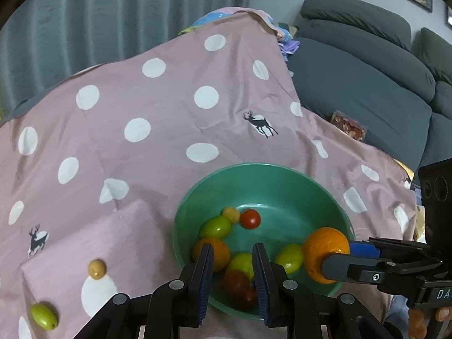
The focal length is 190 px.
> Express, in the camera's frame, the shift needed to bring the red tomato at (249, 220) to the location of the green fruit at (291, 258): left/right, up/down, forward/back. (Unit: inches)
right by 1.9, down by 1.7 and back by 1.9
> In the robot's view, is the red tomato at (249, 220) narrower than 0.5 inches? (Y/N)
N
